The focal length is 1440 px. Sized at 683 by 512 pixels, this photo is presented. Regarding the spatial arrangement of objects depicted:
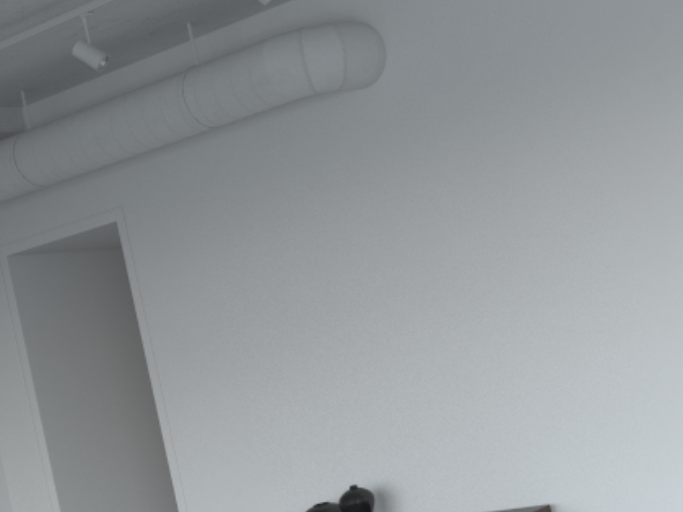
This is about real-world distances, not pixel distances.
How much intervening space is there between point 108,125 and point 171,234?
73cm

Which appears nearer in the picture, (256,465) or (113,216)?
(256,465)

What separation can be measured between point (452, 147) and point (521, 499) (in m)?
1.65

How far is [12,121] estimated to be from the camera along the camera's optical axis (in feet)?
27.4

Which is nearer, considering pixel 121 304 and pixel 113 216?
pixel 113 216

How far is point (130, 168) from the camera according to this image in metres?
7.93

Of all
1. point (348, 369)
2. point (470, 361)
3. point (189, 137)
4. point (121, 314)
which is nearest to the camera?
point (470, 361)

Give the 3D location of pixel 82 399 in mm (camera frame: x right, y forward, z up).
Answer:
(-1540, 8834, -857)

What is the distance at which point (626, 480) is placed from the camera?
6222mm

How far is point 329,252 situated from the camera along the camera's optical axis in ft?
23.4

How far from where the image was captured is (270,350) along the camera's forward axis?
7429 mm

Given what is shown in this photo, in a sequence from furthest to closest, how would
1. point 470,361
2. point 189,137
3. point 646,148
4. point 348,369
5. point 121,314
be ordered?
point 121,314, point 189,137, point 348,369, point 470,361, point 646,148

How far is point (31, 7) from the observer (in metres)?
6.36

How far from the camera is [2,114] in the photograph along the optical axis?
8308 mm

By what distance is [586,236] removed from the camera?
246 inches

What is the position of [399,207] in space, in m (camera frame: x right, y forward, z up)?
(0.28, 6.85, 0.23)

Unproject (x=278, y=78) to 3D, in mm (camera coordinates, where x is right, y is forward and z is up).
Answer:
(-283, 6703, 815)

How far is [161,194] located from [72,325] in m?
1.48

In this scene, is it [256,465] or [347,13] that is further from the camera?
[256,465]

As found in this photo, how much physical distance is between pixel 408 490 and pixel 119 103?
2.40 meters

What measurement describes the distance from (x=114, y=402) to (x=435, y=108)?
335 cm

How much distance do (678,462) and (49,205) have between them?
4.01 m

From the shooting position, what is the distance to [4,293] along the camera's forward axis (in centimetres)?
866
